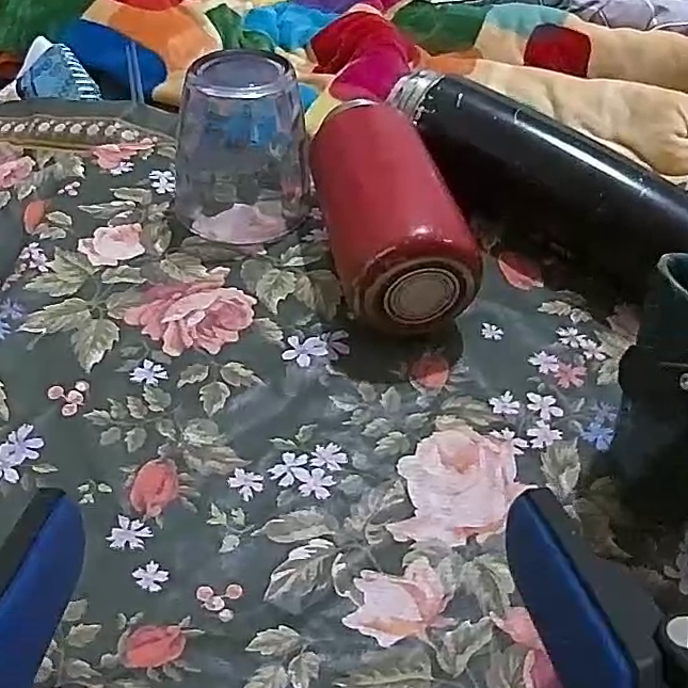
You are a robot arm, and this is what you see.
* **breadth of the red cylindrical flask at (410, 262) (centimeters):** 5.6
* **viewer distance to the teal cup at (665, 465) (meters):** 0.201
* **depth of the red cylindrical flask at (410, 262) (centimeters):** 25.2
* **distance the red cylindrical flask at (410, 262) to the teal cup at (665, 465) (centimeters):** 12.4
